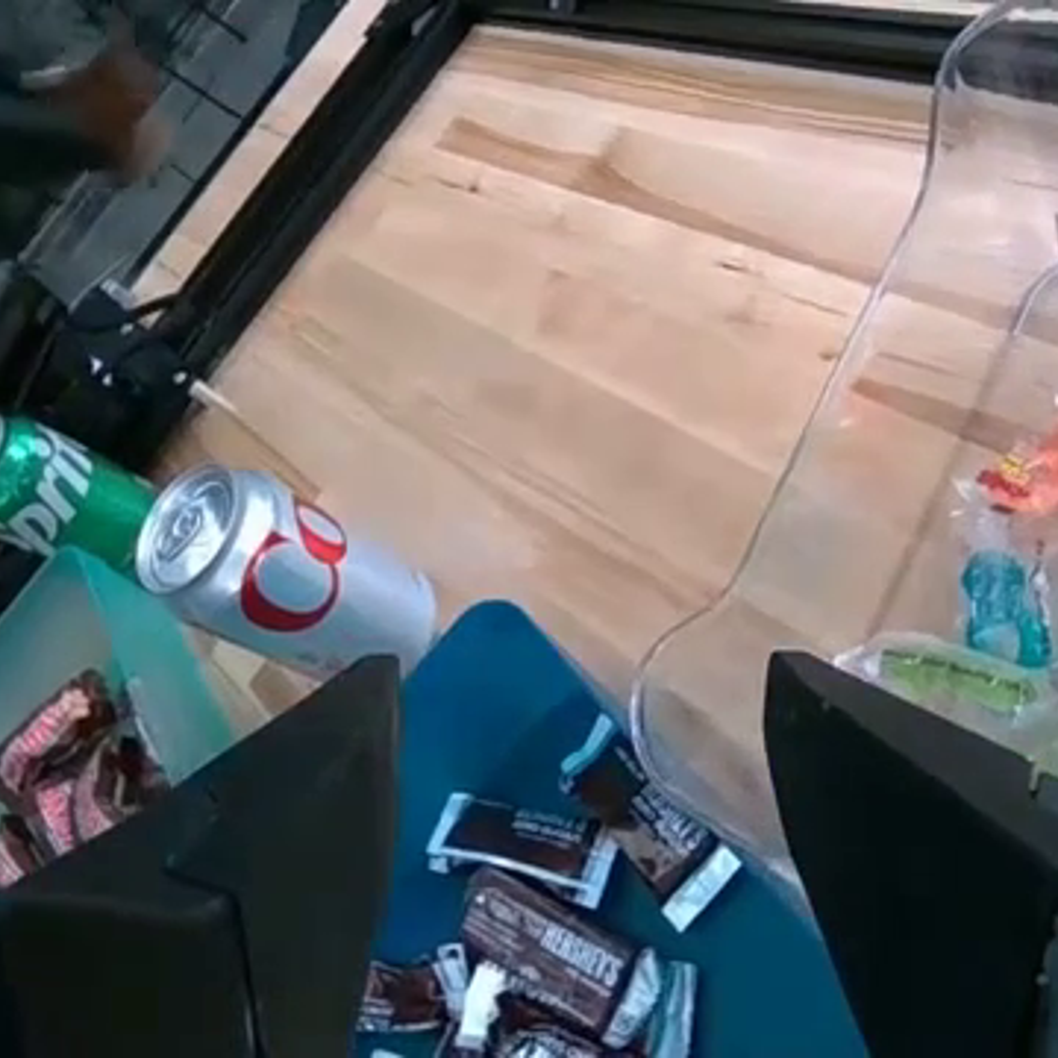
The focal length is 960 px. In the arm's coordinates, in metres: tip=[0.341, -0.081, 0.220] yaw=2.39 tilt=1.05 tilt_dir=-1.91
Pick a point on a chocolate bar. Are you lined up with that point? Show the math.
Chocolate bar: pixel (686, 865)
Where the gripper would land if it went straight down: (1002, 949)
Error right in the image ~ -0.087 m
Error up in the image ~ 0.032 m
Image right, in the arm's axes = (cos(yaw), sin(yaw)) = (cos(2.39), sin(2.39)) = (-0.731, 0.683)
Image up, in the arm's axes = (-sin(yaw), cos(yaw)) = (-0.683, -0.731)
Move = error right * image right + error up * image up = -0.087 * (-0.731, 0.683) + 0.032 * (-0.683, -0.731) = (0.042, -0.083) m
Goal = tip + move = (0.341, -0.081) + (0.042, -0.083) = (0.383, -0.164) m
Length of the move = sqrt(0.042**2 + (-0.083)**2) = 0.093 m
Lined up (within 0.02 m)? 0.093 >= 0.02, so no
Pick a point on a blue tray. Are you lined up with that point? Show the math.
Blue tray: pixel (504, 706)
Where the gripper would land if it went straight down: (1002, 949)
Error right in the image ~ -0.152 m
Error up in the image ~ 0.098 m
Image right, in the arm's axes = (cos(yaw), sin(yaw)) = (cos(2.39), sin(2.39)) = (-0.731, 0.683)
Image up, in the arm's axes = (-sin(yaw), cos(yaw)) = (-0.683, -0.731)
Move = error right * image right + error up * image up = -0.152 * (-0.731, 0.683) + 0.098 * (-0.683, -0.731) = (0.044, -0.175) m
Goal = tip + move = (0.341, -0.081) + (0.044, -0.175) = (0.385, -0.256) m
Length of the move = sqrt(0.044**2 + (-0.175)**2) = 0.180 m
Lined up (within 0.02 m)? 0.180 >= 0.02, so no
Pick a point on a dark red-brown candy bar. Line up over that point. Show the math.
Dark red-brown candy bar: pixel (583, 971)
Where the gripper would land if it went straight down: (1002, 949)
Error right in the image ~ -0.122 m
Error up in the image ~ 0.001 m
Image right, in the arm's axes = (cos(yaw), sin(yaw)) = (cos(2.39), sin(2.39)) = (-0.731, 0.683)
Image up, in the arm's axes = (-sin(yaw), cos(yaw)) = (-0.683, -0.731)
Move = error right * image right + error up * image up = -0.122 * (-0.731, 0.683) + 0.001 * (-0.683, -0.731) = (0.088, -0.084) m
Goal = tip + move = (0.341, -0.081) + (0.088, -0.084) = (0.429, -0.165) m
Length of the move = sqrt(0.088**2 + (-0.084)**2) = 0.122 m
Lined up already (within 0.02 m)? 0.122 >= 0.02, so no
